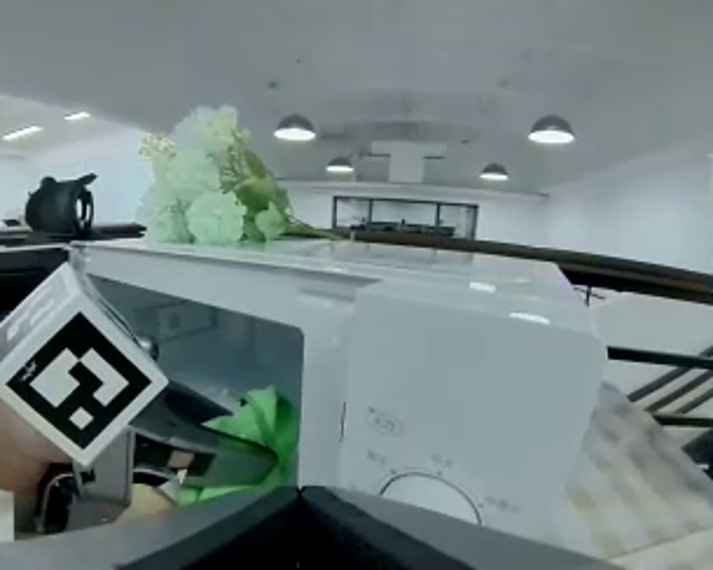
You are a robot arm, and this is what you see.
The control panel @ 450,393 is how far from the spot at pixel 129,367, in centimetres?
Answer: around 14.6 cm
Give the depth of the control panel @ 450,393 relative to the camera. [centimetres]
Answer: around 11.0 cm
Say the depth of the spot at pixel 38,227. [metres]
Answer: around 0.778 m
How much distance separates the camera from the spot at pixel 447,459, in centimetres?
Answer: around 11.2 cm
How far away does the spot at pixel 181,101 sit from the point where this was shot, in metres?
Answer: around 3.862 m
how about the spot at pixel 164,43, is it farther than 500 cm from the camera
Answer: no
